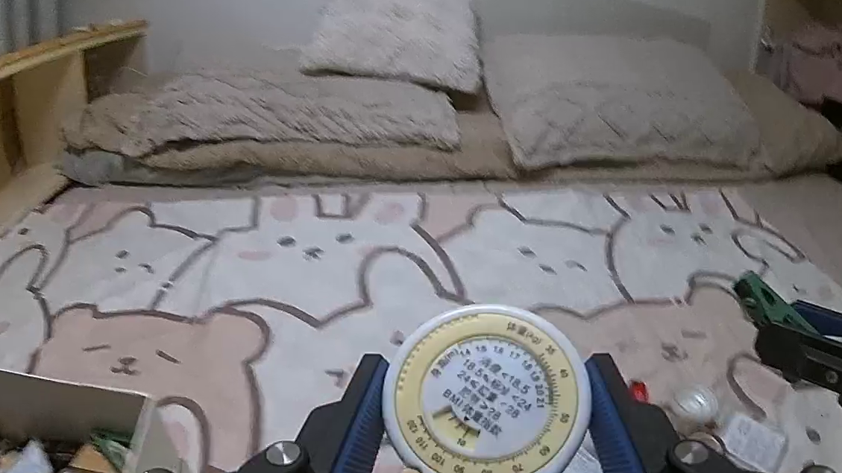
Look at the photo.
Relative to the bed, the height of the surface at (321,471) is 0.247 m.
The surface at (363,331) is 0.000 m above the bed.
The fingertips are 0.226 m off the bed.
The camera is 0.322 m above the bed.
